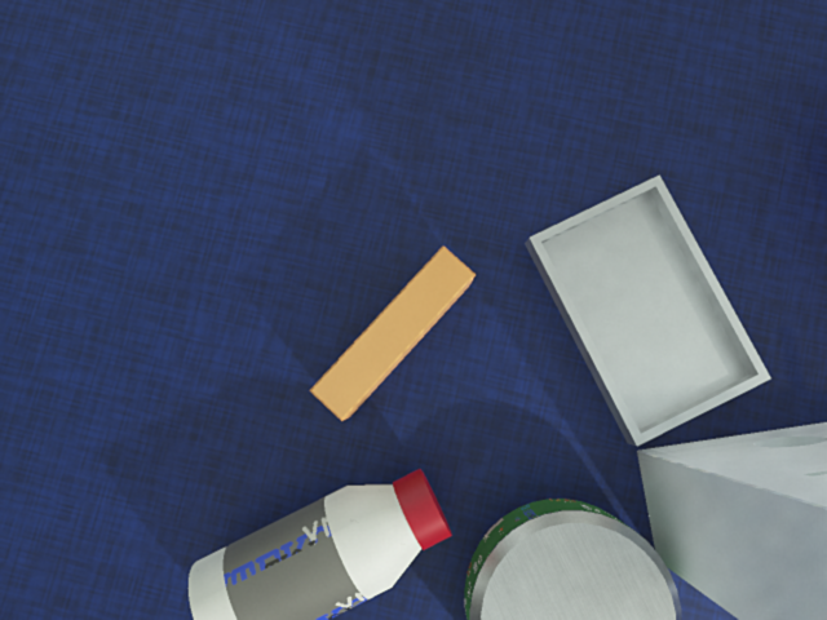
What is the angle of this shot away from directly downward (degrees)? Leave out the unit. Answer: 7
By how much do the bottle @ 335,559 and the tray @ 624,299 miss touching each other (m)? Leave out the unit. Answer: 0.090
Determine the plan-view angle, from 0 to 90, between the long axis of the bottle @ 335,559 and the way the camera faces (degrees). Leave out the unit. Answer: 64
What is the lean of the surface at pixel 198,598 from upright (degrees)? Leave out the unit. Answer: 59
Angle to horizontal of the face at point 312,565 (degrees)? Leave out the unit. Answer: 9
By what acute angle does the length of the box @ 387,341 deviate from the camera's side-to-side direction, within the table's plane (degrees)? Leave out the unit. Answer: 48
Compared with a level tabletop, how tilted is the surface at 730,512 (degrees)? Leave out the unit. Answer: 90
